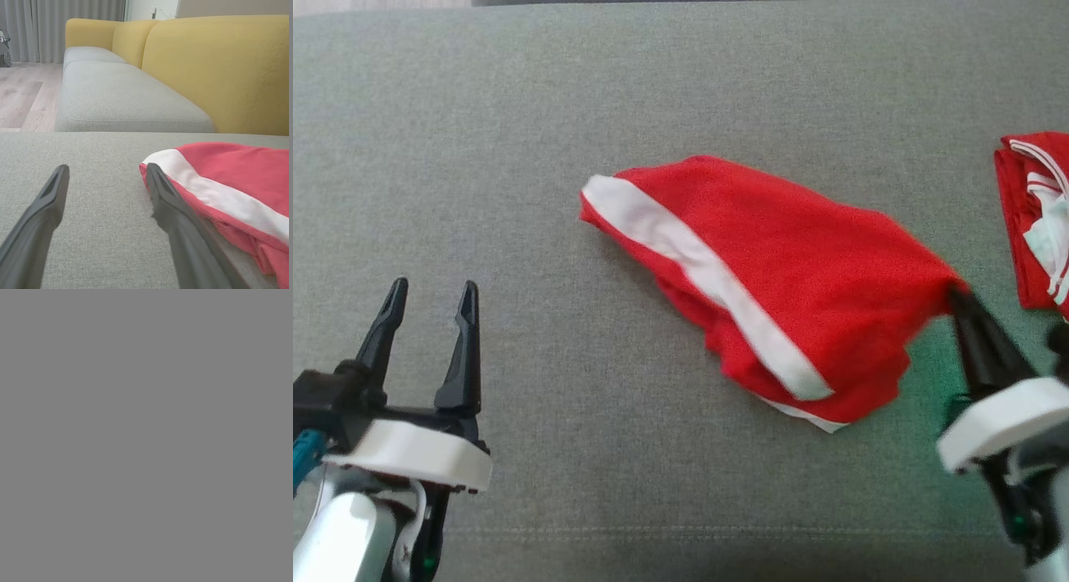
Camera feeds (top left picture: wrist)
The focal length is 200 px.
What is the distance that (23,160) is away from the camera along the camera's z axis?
30.4cm

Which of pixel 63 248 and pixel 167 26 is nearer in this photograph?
pixel 63 248

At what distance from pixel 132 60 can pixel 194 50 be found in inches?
36.18

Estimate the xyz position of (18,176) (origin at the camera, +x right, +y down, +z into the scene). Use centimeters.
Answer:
(-19.0, 4.9, 26.8)

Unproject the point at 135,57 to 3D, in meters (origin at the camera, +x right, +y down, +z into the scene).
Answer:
(-0.078, -0.735, 1.707)

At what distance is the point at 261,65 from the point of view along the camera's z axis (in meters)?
0.67

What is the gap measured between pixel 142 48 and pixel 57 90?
3.086ft

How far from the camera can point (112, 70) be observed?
1.16m

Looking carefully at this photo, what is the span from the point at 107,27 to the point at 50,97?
139.5 centimetres

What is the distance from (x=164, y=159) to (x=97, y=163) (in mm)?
125

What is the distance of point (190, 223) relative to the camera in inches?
2.87

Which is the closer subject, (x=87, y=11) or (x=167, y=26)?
(x=167, y=26)

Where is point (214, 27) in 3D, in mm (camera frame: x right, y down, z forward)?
(281, -481, 876)

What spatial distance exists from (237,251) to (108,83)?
79.2 centimetres

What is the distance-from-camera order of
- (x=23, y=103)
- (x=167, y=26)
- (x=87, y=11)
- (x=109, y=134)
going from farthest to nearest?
1. (x=87, y=11)
2. (x=23, y=103)
3. (x=167, y=26)
4. (x=109, y=134)

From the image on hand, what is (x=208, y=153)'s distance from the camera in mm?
279

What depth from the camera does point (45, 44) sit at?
3100 millimetres

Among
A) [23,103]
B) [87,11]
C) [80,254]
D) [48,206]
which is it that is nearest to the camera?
[48,206]

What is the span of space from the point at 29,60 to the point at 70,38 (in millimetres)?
1144

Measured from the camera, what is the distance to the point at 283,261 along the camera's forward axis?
0.670 ft

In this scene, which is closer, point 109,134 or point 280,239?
point 280,239

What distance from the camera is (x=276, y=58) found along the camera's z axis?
64.5cm

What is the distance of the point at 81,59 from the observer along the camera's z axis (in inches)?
62.66
